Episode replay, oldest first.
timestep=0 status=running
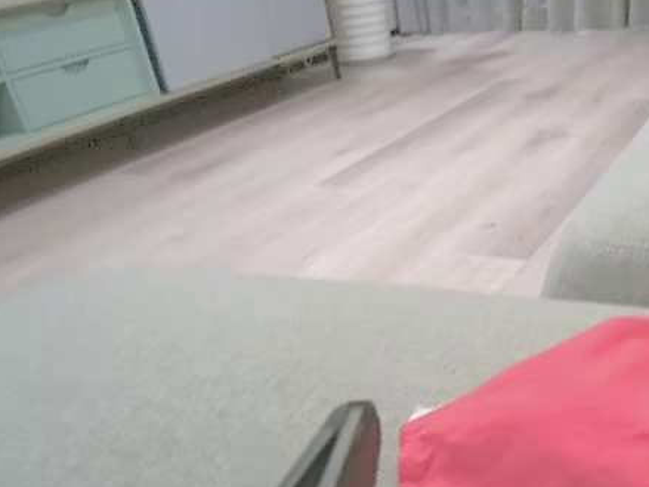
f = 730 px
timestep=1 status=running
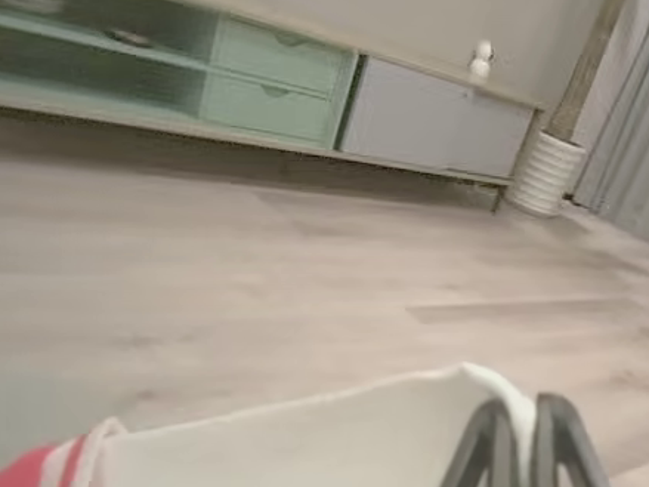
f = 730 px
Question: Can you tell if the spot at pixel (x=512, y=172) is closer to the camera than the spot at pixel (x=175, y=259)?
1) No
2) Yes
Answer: 1

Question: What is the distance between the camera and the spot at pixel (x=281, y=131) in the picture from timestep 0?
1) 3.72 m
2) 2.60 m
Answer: 2

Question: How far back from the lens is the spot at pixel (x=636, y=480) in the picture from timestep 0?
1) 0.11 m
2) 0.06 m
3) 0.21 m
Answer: 3

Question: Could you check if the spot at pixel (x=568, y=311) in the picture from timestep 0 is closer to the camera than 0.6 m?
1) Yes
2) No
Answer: 1

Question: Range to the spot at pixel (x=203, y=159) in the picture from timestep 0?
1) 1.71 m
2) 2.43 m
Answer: 2

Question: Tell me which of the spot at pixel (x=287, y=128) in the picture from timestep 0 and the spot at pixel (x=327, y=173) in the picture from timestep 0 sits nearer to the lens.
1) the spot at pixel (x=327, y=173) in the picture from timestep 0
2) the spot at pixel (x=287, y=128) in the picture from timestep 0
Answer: 1

